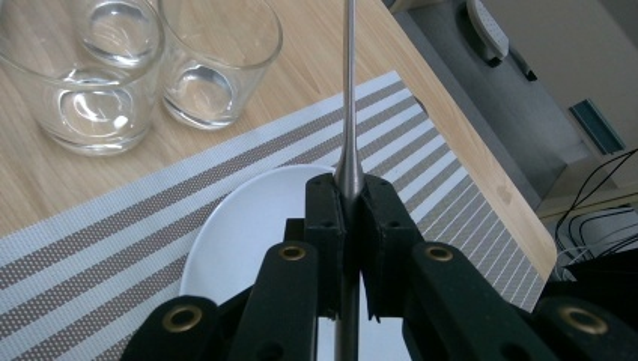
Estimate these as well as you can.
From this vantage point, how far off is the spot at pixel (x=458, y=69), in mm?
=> 1602 mm
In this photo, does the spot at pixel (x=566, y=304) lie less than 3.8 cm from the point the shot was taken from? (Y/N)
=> N
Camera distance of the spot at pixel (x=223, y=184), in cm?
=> 24.4 cm
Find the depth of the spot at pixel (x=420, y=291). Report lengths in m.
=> 0.065 m
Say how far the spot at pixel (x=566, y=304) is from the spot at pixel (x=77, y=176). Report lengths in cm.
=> 24.5 cm
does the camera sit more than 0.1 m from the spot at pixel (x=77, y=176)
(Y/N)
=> Y
